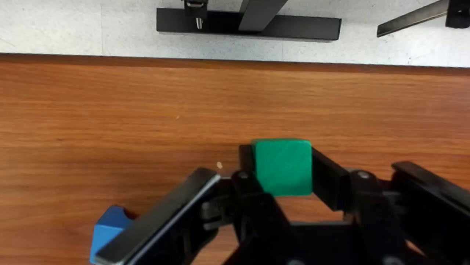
Prompt: Width of the green cube at pixel column 283, row 155 please.
Response: Roughly 3.0 centimetres

